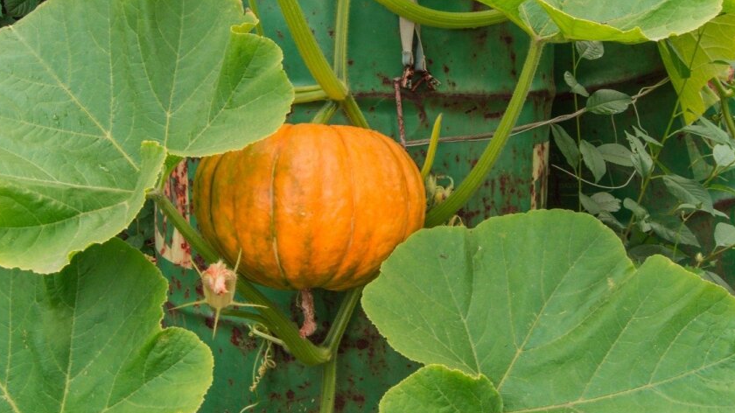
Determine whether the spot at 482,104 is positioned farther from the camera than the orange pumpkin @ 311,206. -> Yes.
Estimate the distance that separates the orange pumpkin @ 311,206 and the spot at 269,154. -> 0.08 meters.
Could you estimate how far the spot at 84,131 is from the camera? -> 1.41 meters.
